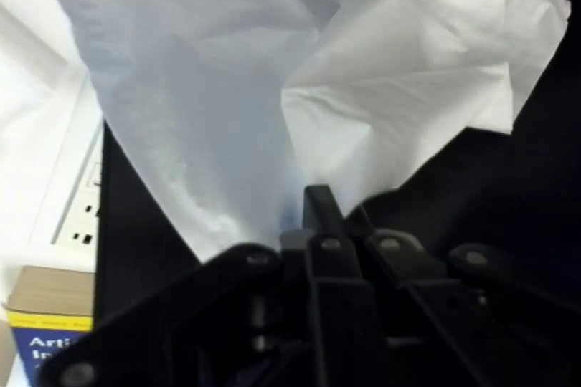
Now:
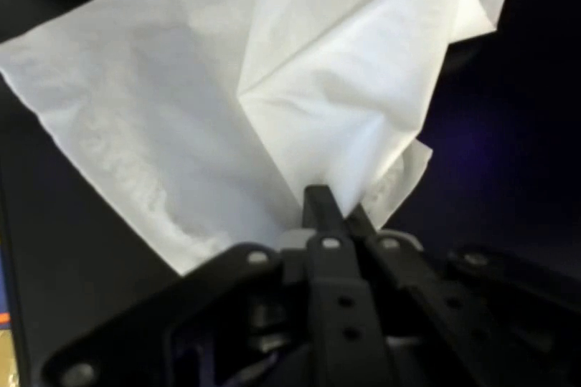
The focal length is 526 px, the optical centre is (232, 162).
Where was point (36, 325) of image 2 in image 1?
hidden
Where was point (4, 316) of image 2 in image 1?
out of view
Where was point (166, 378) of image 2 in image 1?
on the gripper
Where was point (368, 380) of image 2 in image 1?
on the gripper
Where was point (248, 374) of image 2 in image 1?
on the gripper
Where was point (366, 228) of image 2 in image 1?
on the gripper
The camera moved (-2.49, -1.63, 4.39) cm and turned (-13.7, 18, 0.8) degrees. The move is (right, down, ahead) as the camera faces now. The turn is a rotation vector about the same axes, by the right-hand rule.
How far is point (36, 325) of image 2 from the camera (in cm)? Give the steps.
In image 1: hidden, so can't triangulate
Depth ≈ 19.5 cm
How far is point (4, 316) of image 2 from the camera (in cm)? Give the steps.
In image 1: out of view, so can't triangulate
Depth ≈ 52.2 cm
